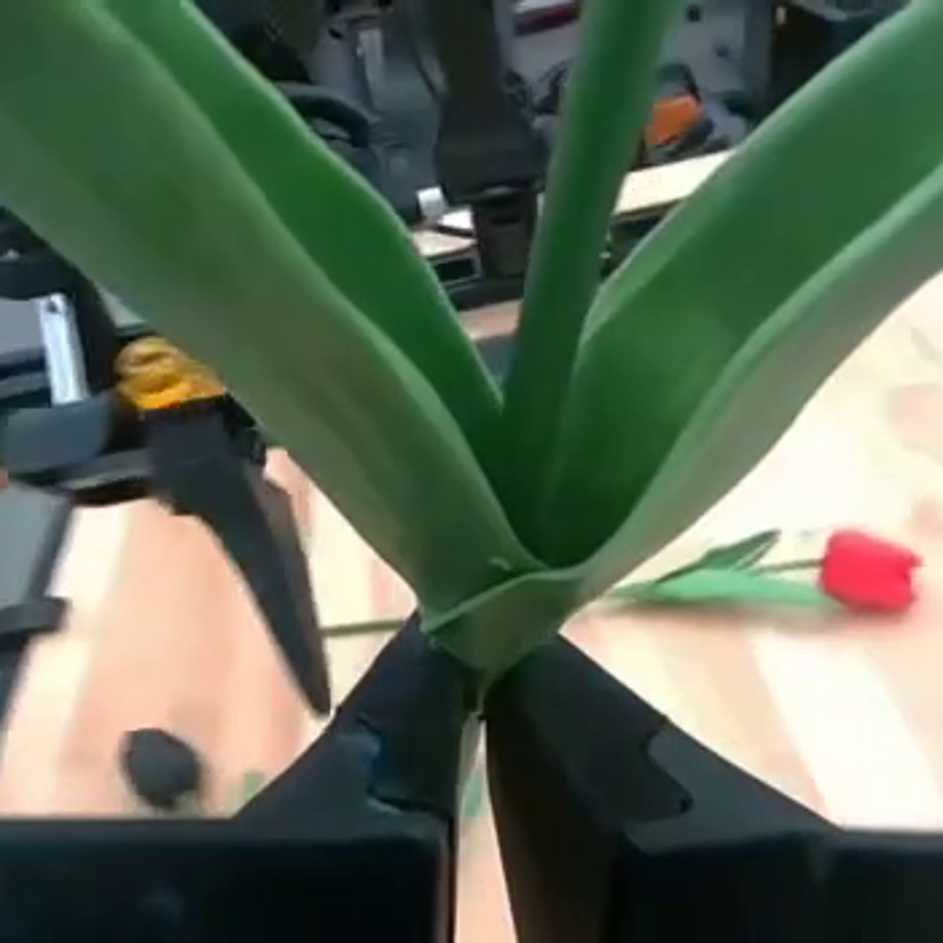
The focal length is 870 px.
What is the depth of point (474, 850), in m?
0.393
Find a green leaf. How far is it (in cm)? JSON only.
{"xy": [707, 587], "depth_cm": 45.2}
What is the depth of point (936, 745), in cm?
37.9
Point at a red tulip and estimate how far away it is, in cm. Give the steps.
Location: (869, 565)
Endpoints: (859, 607), (881, 541)
Span in the image = sqrt((881 - 859)^2 + (607 - 541)^2) = 70 px
True span ≈ 3.5 cm
Depth = focal length * true span / span in the image = 870 * 3.5 / 70 = 43.5 cm
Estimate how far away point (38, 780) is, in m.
0.474
